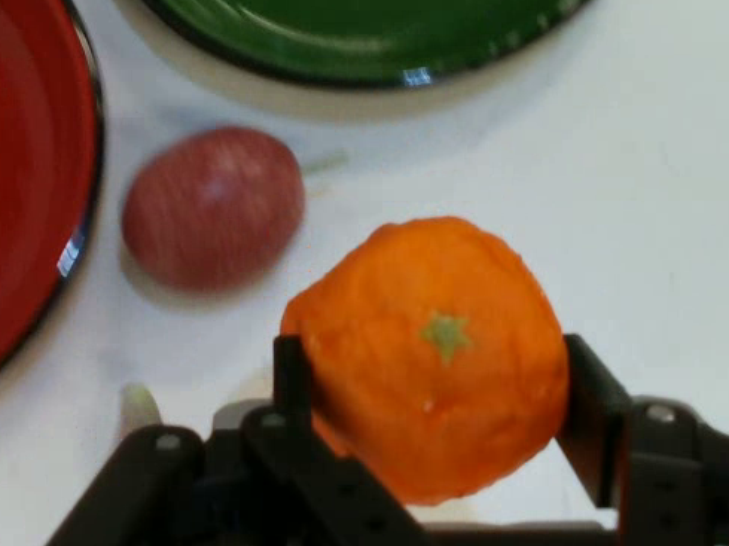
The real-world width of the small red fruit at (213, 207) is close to 6.9 cm.
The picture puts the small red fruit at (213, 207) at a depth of 31.0 cm.
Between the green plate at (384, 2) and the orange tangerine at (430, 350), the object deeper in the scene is the green plate.
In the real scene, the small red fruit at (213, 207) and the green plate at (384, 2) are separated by 12.9 cm, point to point.
